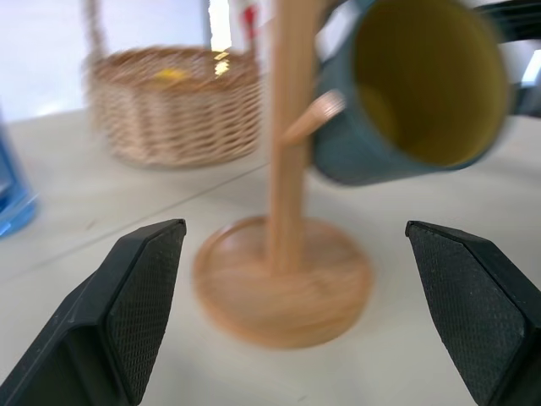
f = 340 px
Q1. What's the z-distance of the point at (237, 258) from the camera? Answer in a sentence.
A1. Seen from the camera, the point at (237, 258) lies at a depth of 24.8 centimetres.

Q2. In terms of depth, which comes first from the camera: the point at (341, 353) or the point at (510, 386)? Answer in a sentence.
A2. Comparing the point at (341, 353) with the point at (510, 386), the nearer to the camera is the point at (510, 386).

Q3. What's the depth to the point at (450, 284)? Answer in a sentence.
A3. The distance between the lens and the point at (450, 284) is 8.0 centimetres.

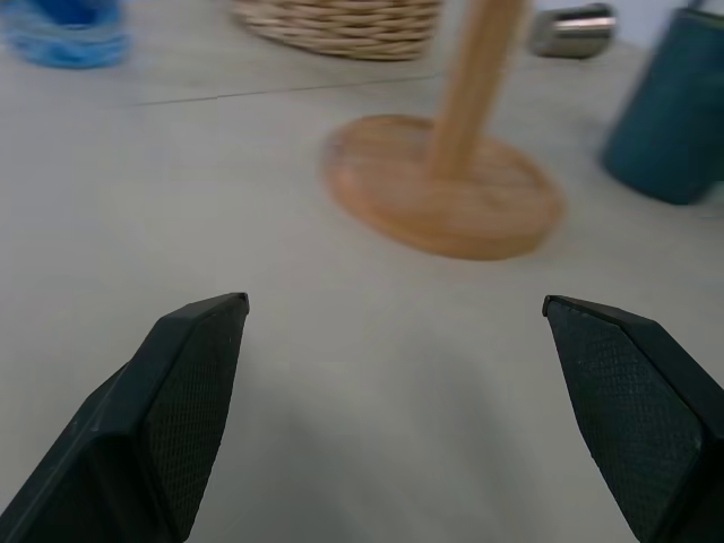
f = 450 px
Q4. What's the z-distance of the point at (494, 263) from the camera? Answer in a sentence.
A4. Seen from the camera, the point at (494, 263) lies at a depth of 20.0 centimetres.

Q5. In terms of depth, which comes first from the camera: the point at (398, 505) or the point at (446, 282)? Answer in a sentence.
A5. Comparing the point at (398, 505) with the point at (446, 282), the nearer to the camera is the point at (398, 505).

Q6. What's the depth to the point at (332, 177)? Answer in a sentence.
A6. The distance between the lens and the point at (332, 177) is 23.2 centimetres.

